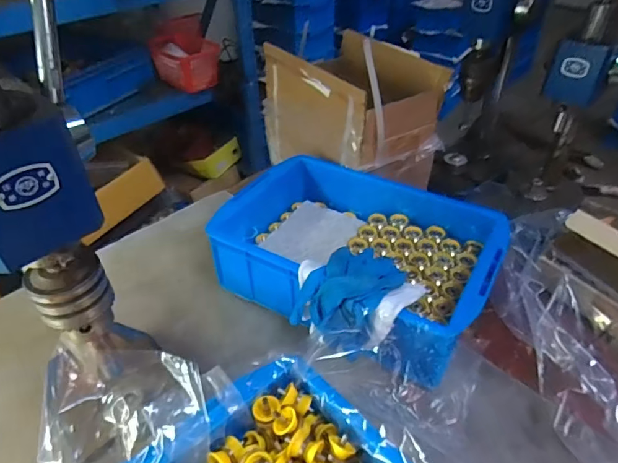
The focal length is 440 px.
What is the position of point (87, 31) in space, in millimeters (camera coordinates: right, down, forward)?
(-640, -577, 1275)

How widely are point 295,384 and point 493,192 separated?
0.44 m

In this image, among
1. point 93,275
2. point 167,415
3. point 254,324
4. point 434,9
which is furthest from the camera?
point 434,9

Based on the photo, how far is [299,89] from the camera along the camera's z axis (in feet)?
2.42

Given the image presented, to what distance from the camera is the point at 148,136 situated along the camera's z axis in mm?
1677

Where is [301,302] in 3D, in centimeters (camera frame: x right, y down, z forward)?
(-0.9, 8.1, 50.6)

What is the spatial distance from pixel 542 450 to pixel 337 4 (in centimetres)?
177.5

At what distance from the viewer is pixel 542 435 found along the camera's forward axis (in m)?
0.47

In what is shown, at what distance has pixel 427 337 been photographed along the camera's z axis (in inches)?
17.94

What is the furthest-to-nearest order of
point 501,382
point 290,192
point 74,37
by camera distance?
1. point 74,37
2. point 290,192
3. point 501,382

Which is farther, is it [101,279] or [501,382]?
[501,382]

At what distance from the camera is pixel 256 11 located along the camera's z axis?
1721mm

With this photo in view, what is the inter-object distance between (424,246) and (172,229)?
1.370 feet

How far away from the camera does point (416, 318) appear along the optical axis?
0.46m

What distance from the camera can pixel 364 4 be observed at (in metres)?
1.91

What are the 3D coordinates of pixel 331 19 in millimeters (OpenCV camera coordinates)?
(91, -850, 1775)

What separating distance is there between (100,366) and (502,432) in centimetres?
41.2

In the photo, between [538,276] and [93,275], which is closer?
[93,275]

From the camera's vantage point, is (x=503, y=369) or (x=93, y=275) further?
(x=503, y=369)

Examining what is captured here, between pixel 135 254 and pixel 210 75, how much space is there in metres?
0.73

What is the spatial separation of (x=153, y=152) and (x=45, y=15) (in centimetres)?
150.5

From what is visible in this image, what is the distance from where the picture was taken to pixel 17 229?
0.804 feet

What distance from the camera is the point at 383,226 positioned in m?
0.66
